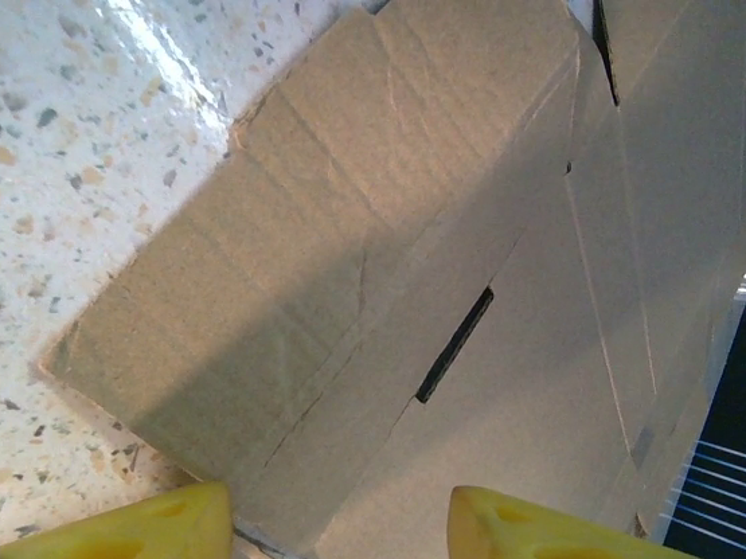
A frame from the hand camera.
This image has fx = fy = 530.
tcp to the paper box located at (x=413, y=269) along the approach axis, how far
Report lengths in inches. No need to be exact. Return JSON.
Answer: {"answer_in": 2}
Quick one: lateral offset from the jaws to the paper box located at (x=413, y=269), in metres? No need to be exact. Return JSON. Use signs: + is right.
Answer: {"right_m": 0.02}
